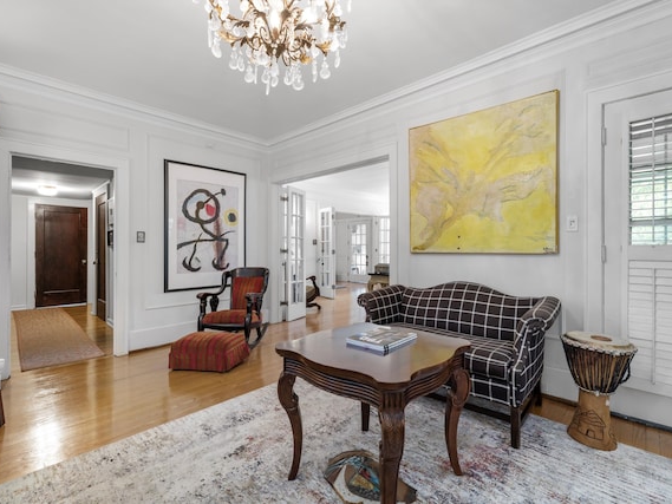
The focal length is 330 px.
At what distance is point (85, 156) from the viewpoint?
353 cm

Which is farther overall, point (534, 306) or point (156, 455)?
point (534, 306)

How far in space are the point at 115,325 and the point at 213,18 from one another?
3.35m

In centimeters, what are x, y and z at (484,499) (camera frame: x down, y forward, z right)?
(112, 149, 68)

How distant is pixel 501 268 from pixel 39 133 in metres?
4.47

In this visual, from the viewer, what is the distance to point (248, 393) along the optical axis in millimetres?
2668

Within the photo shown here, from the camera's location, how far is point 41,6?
2273 millimetres

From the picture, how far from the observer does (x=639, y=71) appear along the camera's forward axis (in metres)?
2.13

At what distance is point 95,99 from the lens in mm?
3533

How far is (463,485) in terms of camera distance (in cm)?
158

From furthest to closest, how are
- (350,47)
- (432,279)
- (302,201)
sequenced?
(302,201)
(432,279)
(350,47)

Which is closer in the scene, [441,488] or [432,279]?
[441,488]

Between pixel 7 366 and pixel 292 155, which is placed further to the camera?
pixel 292 155

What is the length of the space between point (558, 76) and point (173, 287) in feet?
14.5

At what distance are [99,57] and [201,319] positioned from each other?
2.61 meters

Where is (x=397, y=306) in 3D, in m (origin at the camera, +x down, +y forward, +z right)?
(0.49, 3.01, 0.56)

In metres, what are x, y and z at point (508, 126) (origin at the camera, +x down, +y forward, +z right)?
(-1.02, 2.68, 1.41)

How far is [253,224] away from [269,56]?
318 centimetres

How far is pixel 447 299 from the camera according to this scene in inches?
111

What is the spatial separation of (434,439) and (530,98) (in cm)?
259

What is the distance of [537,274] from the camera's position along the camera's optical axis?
257 centimetres

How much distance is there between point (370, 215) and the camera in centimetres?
1016

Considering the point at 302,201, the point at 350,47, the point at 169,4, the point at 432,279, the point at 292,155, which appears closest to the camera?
the point at 169,4
